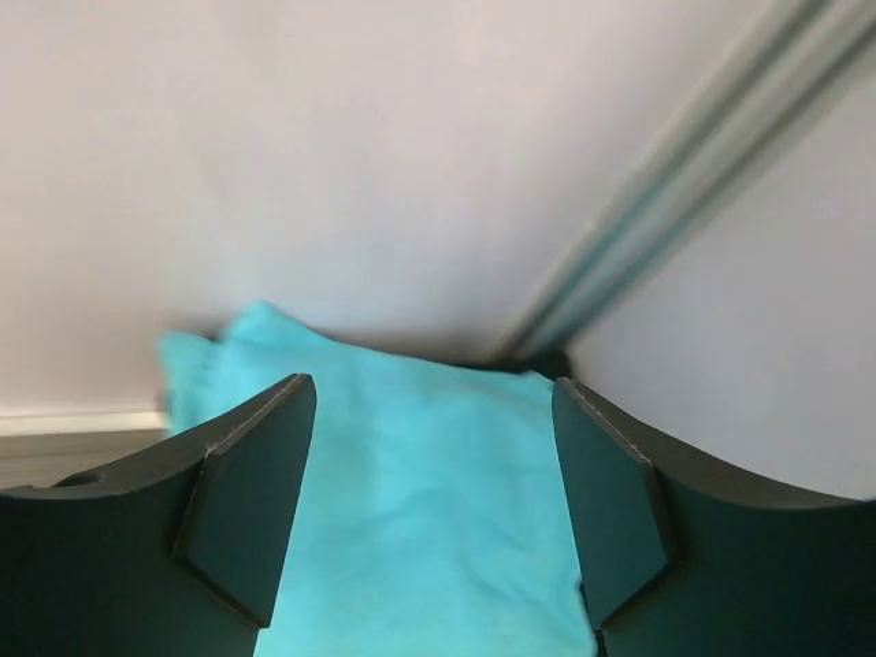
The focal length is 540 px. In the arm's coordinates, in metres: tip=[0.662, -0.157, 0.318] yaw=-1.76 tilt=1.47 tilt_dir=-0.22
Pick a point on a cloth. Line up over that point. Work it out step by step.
Cloth: at (433, 544)
Where the gripper would land: (344, 532)
Gap right in the image ≈ 0.049 m
Gap up in the image ≈ -0.003 m
Image right, in the arm's axes = (cos(yaw), sin(yaw)) = (cos(-1.76), sin(-1.76)) = (-0.188, -0.982)
Image up, in the arm's axes = (-sin(yaw), cos(yaw)) = (0.982, -0.188)
Move = gap right × image right + gap up × image up = 0.049 × (-0.188, -0.982) + (-0.003) × (0.982, -0.188) = (-0.012, -0.048) m
Target = tip + move = (0.662, -0.157) + (-0.012, -0.048) = (0.650, -0.205) m
Length of the move = √((-0.012)² + (-0.048)²) = 0.049 m
Lined up already (within 0.02 m)? 0.049 ≥ 0.02, so no
